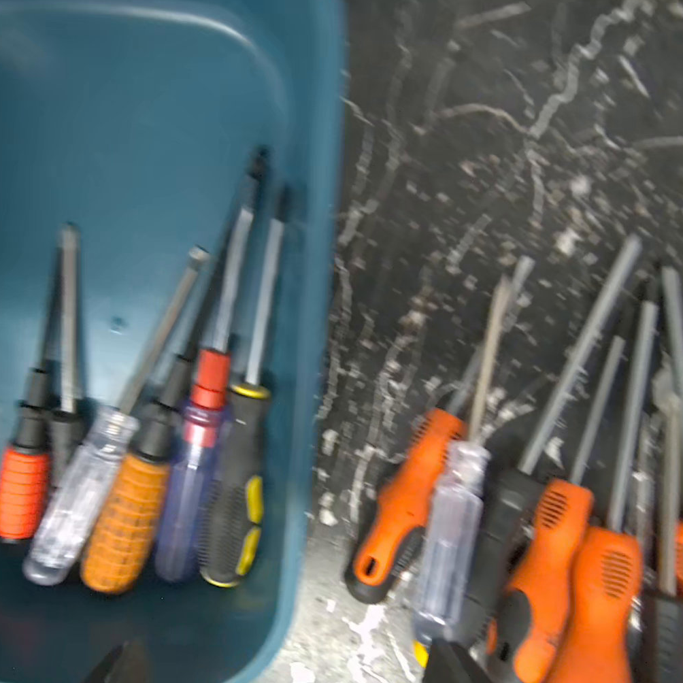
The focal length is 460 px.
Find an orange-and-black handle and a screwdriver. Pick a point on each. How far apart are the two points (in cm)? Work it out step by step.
Orange-and-black handle: at (386, 551), depth ≈ 18.9 cm
Screwdriver: at (205, 409), depth ≈ 19.0 cm
Offset in the image plane ≈ 9.2 cm
Depth offset = 19.0 - 18.9 = 0.1 cm
Distance = sqrt(offset in the image plane^2 + depth offset^2) = sqrt(9.2^2 + 0.1^2) = 9.2 cm
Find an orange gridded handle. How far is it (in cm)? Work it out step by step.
Location: (23, 472)
Edges: (14, 539), (26, 454)
Apparent span = sqrt((26 - 14)^2 + (539 - 454)^2) = 86 px
Actual span ≈ 3.8 cm
Depth = focal length * actual span / apparent span = 460 * 3.8 / 86 = 20.3 cm
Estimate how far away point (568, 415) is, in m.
0.197
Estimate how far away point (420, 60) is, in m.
0.204
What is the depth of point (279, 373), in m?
0.190
